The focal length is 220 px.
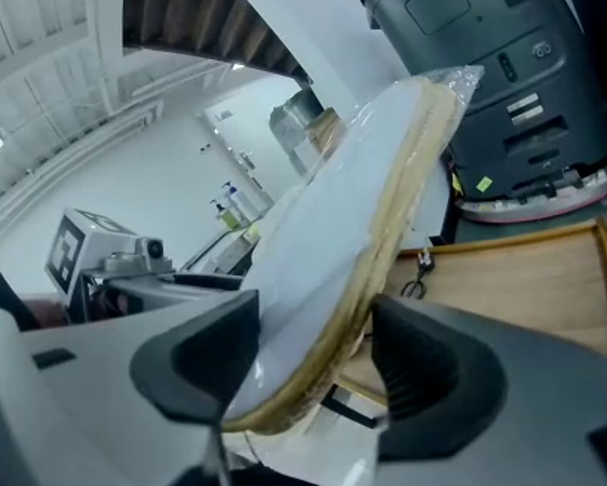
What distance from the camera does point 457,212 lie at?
2.740ft

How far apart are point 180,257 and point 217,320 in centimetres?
313.4

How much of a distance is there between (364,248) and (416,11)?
0.73 m

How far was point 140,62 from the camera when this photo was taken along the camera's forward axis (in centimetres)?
149.8

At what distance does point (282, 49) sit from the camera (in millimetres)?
1752

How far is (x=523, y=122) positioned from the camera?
16.03 inches

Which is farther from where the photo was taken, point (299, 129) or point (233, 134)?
point (233, 134)

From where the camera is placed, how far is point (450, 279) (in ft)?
1.15

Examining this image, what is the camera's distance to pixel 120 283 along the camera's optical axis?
14.9 centimetres

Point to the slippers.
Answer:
(356, 187)

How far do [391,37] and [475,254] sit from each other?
27.54 inches

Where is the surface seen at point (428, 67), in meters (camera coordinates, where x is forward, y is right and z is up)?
(0.476, 0.376, 0.510)

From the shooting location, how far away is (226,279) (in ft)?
0.67

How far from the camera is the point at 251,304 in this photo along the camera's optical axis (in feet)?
0.31

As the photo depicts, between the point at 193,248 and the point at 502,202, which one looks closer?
the point at 502,202

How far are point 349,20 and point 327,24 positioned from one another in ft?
0.64

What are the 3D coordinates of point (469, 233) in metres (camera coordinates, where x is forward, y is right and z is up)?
(0.776, 0.664, 0.010)

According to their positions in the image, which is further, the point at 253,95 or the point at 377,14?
the point at 253,95
